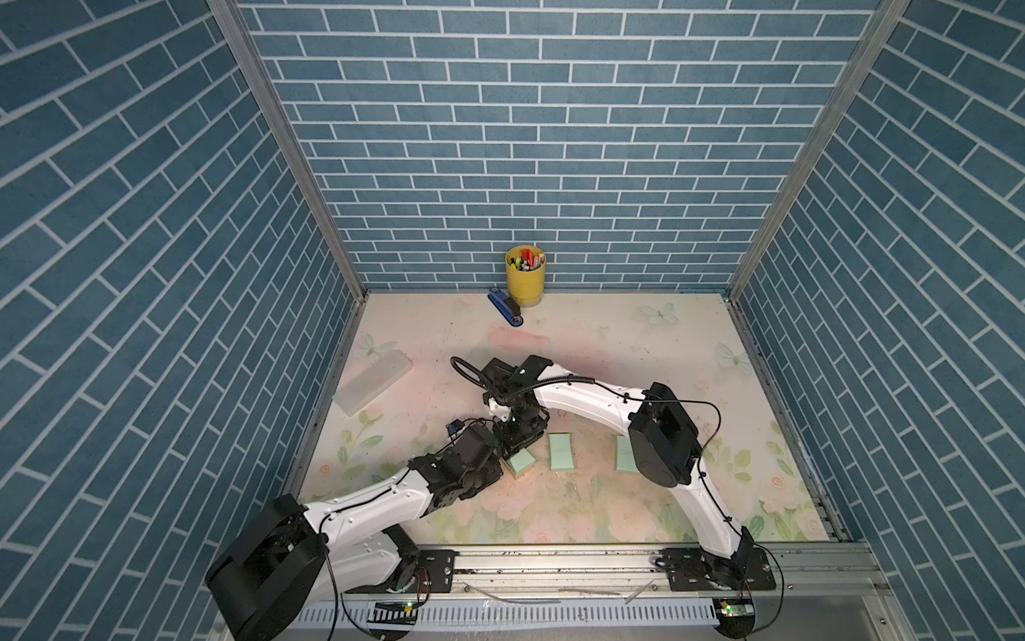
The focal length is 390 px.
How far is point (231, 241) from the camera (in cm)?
73.9
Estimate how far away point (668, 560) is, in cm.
76.3
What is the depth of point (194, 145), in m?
0.655
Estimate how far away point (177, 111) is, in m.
0.625
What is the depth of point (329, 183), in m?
0.985
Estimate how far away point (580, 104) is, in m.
0.849
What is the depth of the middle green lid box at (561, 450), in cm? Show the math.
True size ~ 8.6 cm
Endpoints: (561, 431), (561, 470)
Apparent size = 470 - 431 = 39 px
Distance = focal length * true size / apparent size = 390 * 8.6 / 39 = 86.0 cm
